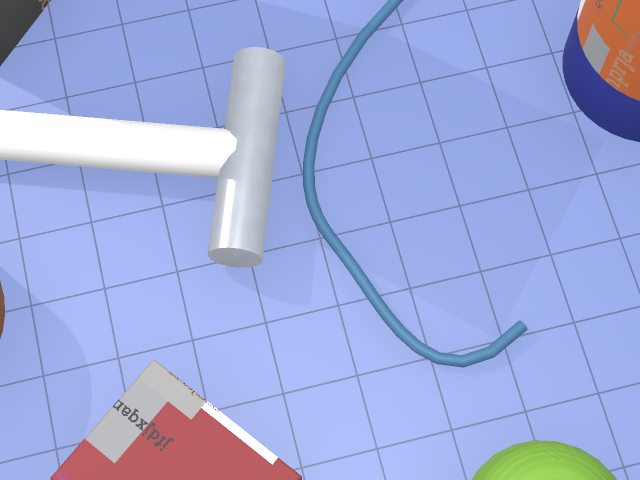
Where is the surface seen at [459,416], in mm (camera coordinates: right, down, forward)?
(66, 84, 581)

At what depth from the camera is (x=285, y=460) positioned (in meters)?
0.57

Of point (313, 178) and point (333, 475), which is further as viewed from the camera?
point (313, 178)

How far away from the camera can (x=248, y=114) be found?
609 millimetres

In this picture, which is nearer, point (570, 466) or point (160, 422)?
point (570, 466)

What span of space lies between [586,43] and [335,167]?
5.47 inches

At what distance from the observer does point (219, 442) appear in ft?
1.79

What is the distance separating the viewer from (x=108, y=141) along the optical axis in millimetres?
605

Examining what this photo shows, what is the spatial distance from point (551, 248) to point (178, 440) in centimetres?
20.8

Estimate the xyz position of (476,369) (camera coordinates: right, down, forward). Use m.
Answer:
(0.075, 0.062, 0.589)

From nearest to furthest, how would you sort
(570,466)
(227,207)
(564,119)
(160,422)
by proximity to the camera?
(570,466) → (160,422) → (227,207) → (564,119)

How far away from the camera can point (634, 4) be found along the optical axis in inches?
21.30

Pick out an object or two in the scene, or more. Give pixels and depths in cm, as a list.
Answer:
- hammer (180,151): 60.4 cm

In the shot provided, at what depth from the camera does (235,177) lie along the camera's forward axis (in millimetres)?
597

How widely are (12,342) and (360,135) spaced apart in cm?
20.3

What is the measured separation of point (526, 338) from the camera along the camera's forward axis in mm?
595

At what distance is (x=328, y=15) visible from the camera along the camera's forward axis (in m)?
0.66

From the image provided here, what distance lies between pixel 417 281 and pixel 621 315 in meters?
0.10
